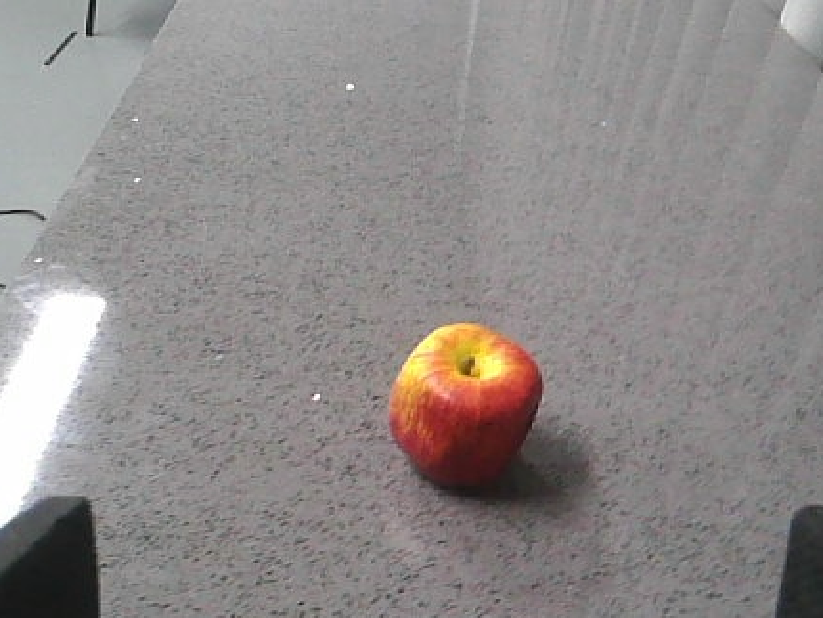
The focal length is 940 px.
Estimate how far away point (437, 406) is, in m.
0.42
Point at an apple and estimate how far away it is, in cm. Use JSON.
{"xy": [466, 404], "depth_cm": 41.8}
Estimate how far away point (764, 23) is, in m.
1.12
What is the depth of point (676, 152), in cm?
80.1
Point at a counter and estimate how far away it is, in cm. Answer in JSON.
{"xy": [316, 136], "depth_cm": 75.2}
